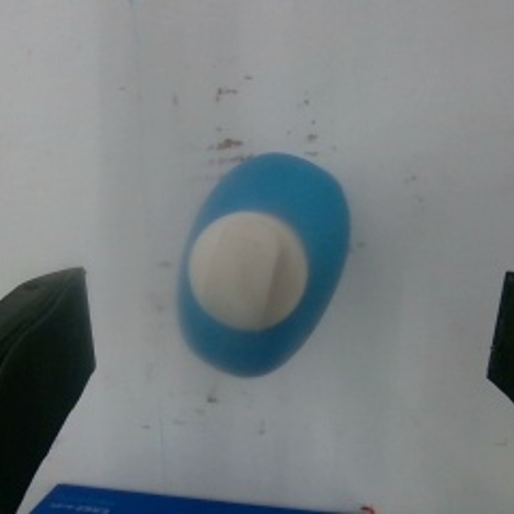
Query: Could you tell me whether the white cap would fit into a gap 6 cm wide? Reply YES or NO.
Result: YES
